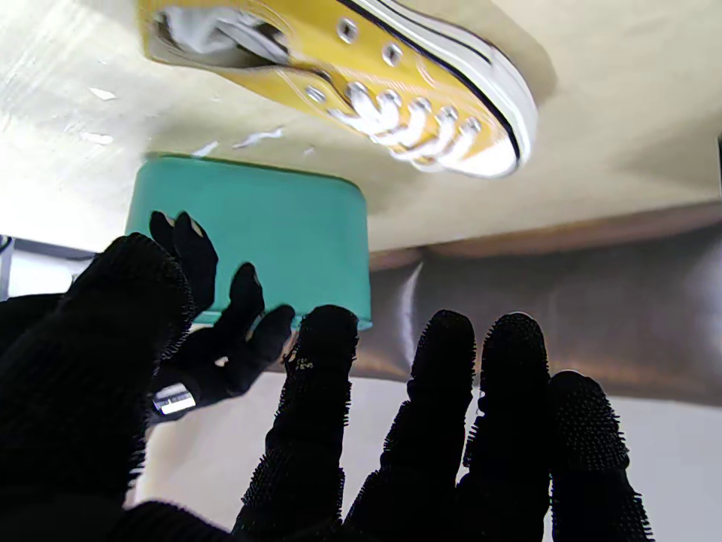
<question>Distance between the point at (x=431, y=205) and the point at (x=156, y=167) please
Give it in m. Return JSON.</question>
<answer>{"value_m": 0.315}</answer>
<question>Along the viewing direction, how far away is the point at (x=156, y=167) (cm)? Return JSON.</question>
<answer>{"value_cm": 39.6}</answer>
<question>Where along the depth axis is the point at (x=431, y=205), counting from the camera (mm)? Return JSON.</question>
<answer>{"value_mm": 536}</answer>
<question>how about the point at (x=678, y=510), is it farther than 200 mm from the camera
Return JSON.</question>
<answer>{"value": true}</answer>
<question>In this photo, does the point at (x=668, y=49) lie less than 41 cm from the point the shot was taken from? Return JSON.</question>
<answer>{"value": true}</answer>
